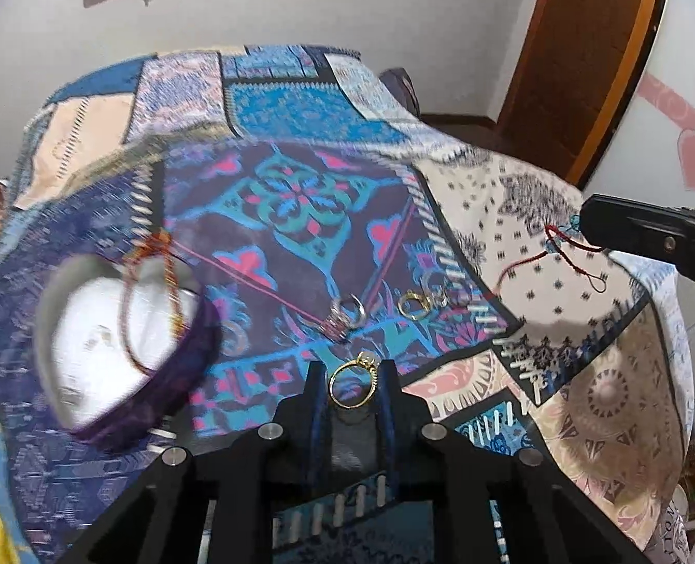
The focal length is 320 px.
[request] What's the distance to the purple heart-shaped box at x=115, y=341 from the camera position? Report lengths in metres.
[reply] It's roughly 0.118 metres from the lens.
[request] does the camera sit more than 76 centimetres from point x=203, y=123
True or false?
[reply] False
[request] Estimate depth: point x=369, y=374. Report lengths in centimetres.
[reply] Maybe 15.8 centimetres.
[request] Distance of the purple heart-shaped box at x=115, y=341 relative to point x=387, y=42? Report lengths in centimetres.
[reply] approx 166.6 centimetres
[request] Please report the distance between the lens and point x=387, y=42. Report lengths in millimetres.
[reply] 1231 millimetres.
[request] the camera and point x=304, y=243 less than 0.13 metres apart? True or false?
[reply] False
